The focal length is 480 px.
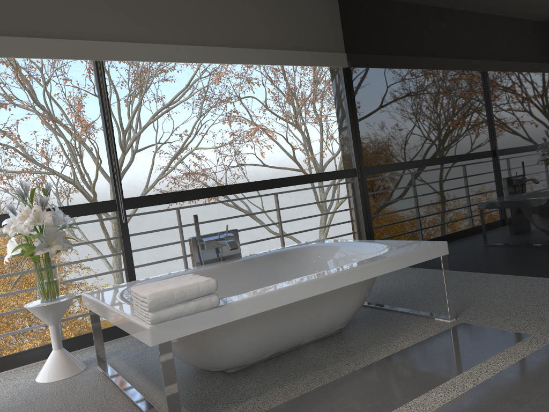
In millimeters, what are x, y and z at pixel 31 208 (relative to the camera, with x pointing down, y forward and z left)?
(49, 3002, 1532)

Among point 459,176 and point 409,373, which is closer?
point 409,373

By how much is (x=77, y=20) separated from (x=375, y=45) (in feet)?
9.17

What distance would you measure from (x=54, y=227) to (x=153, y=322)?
1.47 metres

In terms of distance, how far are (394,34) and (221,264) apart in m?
2.82

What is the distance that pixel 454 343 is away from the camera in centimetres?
263

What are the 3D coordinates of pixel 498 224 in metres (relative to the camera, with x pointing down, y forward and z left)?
(0.19, 3.97, -1.87)

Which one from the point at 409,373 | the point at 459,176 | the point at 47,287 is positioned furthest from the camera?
the point at 459,176

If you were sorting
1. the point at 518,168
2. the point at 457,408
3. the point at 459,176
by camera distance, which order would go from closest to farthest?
the point at 457,408
the point at 518,168
the point at 459,176

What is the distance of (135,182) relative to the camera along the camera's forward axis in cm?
535

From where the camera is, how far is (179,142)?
5750 millimetres

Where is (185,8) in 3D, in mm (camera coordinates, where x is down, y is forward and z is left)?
(-1692, 4173, 779)

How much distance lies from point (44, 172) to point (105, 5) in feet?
44.5

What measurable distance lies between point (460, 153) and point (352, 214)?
5.15 m

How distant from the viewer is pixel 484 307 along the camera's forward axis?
10.4 ft

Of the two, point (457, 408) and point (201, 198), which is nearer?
point (457, 408)

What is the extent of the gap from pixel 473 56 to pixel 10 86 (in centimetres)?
473

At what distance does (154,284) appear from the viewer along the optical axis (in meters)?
2.19

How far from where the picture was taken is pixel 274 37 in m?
4.68

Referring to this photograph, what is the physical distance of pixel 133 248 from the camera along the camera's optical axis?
5212 millimetres

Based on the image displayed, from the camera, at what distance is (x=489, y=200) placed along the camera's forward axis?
400 cm

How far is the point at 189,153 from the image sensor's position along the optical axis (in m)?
16.4

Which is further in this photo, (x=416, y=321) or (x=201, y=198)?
(x=201, y=198)
